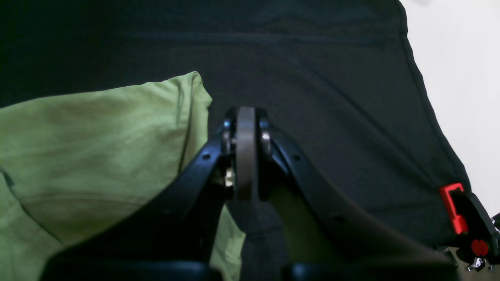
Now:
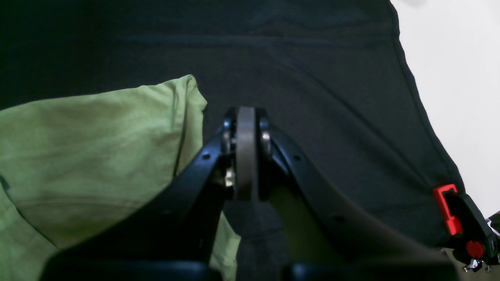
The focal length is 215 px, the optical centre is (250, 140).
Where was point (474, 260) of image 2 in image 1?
[477, 260]
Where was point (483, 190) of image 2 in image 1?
[489, 190]
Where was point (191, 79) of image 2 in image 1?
[196, 75]
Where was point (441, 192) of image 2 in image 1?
[448, 192]
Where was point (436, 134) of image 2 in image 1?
[443, 133]
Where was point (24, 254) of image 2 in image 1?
[30, 250]
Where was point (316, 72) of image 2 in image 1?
[322, 69]
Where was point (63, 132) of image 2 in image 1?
[69, 128]
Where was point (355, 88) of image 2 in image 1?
[361, 85]
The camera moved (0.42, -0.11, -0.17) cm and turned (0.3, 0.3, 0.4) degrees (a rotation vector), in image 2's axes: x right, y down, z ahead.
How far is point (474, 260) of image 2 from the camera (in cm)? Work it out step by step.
In image 1: (477, 260)
Lens distortion: too large to triangulate
Depth ≈ 22.1 cm
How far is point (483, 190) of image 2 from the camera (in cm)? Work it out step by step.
In image 1: (489, 190)
Lens distortion: too large to triangulate
Depth ≈ 26.9 cm
